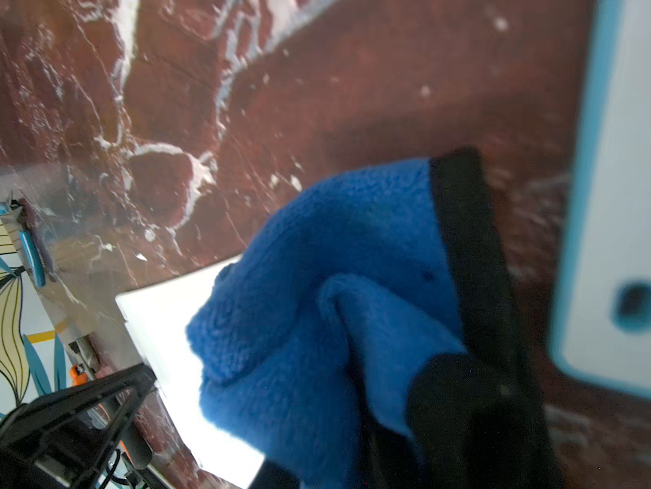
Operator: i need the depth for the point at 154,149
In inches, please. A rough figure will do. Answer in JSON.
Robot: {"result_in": 5}
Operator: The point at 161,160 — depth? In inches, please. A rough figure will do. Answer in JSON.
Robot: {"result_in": 5}
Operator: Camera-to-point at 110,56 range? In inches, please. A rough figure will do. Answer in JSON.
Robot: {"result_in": 5}
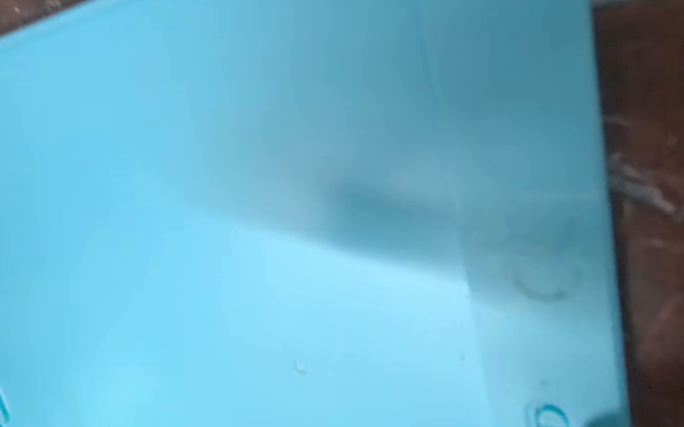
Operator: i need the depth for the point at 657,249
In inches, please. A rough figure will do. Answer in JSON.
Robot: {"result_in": 3}
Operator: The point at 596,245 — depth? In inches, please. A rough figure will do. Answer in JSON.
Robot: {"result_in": 4}
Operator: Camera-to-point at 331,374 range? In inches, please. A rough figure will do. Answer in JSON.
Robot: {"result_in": 5}
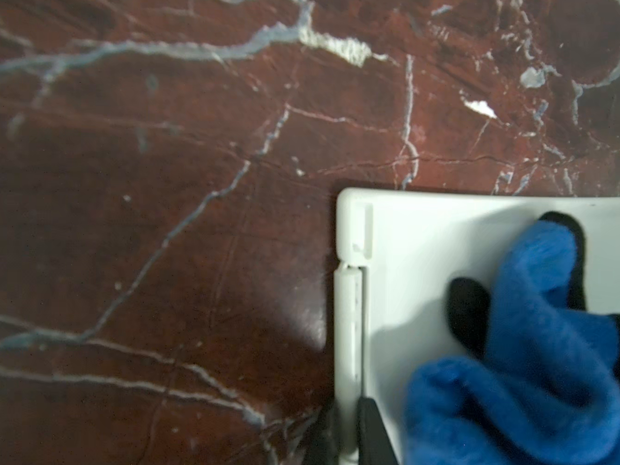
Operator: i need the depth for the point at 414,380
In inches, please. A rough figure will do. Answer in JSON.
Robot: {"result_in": 3}
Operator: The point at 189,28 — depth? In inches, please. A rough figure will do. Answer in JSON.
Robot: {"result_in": 3}
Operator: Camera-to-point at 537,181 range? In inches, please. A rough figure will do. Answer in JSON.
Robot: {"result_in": 4}
